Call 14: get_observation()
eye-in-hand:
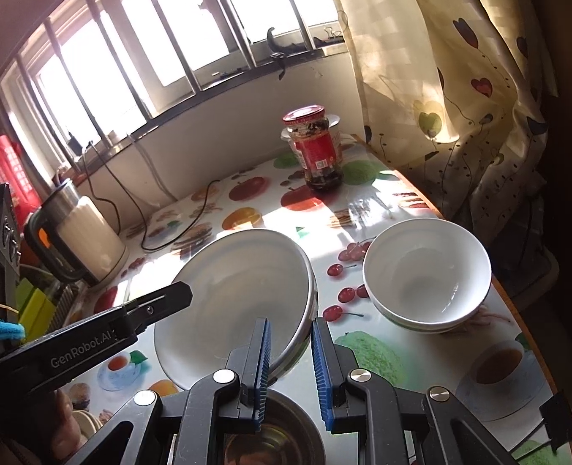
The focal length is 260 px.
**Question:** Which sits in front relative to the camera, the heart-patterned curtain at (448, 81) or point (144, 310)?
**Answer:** point (144, 310)

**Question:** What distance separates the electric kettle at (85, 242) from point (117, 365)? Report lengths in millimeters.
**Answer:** ~281 mm

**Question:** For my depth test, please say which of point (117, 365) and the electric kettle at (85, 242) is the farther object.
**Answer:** the electric kettle at (85, 242)

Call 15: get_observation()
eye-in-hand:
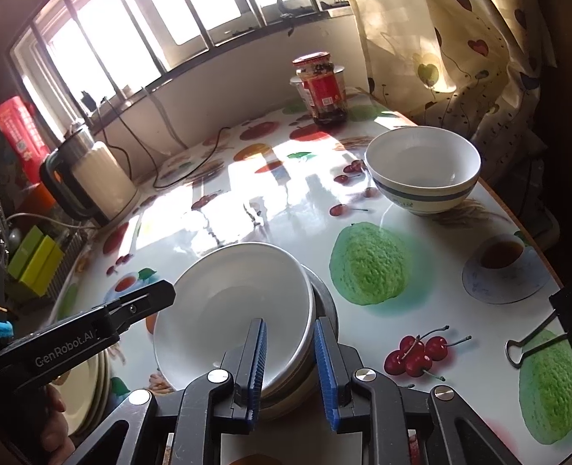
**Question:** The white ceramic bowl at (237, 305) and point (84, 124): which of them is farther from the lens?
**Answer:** point (84, 124)

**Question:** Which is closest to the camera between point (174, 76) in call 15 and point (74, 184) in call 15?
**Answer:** point (74, 184) in call 15

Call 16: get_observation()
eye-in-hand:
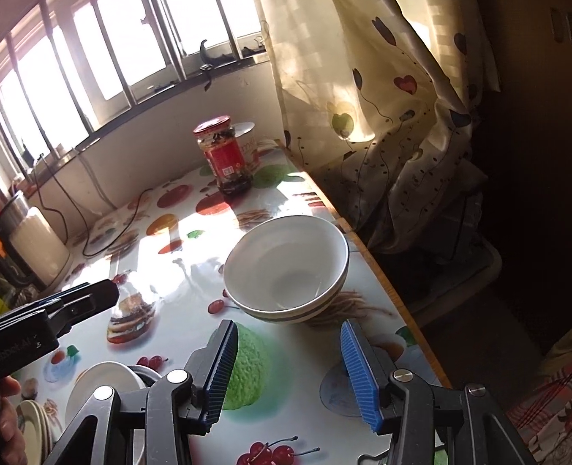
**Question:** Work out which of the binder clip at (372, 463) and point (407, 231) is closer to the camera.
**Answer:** the binder clip at (372, 463)

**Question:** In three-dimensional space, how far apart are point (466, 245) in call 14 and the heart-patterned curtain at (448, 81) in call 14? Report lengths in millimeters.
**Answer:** ~402 mm

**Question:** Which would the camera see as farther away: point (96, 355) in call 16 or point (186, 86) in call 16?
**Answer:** point (186, 86) in call 16

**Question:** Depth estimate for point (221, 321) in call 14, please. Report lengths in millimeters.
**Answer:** ~160 mm

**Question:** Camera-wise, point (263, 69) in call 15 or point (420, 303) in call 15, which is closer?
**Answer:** point (420, 303) in call 15

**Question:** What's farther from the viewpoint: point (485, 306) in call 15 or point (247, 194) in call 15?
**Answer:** point (247, 194) in call 15

